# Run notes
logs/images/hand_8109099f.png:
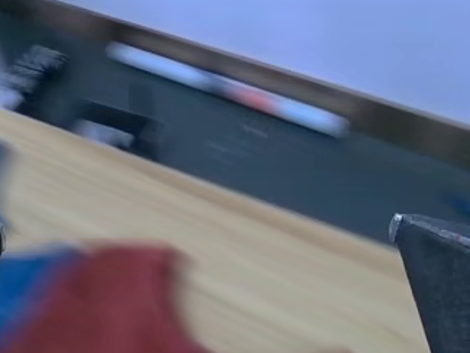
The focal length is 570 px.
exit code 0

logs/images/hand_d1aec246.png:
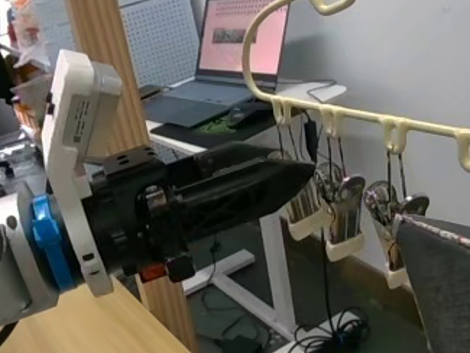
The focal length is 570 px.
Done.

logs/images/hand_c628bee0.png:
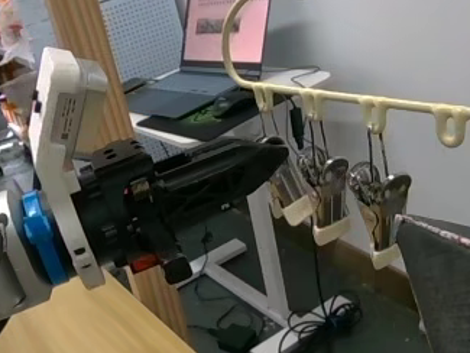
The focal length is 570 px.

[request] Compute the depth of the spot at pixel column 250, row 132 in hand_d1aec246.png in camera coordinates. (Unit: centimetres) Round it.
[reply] 112 cm
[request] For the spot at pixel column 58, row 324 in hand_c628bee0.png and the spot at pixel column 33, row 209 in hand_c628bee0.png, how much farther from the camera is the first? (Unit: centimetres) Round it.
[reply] 30 cm
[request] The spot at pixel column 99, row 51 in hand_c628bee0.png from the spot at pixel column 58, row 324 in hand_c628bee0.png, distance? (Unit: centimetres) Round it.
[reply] 28 cm
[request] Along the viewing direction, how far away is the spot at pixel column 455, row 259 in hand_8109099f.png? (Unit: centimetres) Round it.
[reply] 9 cm
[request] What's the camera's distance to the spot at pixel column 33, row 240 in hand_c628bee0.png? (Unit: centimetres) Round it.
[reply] 26 cm
